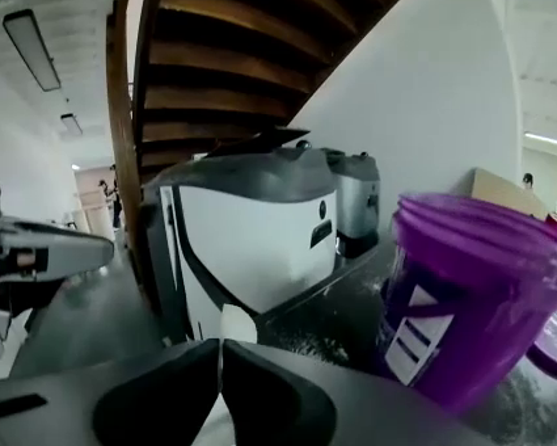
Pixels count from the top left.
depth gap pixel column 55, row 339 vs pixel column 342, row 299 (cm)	48.7
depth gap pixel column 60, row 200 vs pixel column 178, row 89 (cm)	126.7
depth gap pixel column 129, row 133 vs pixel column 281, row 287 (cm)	54.3
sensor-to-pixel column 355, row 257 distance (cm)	106.0
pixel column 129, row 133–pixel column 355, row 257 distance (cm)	156.6
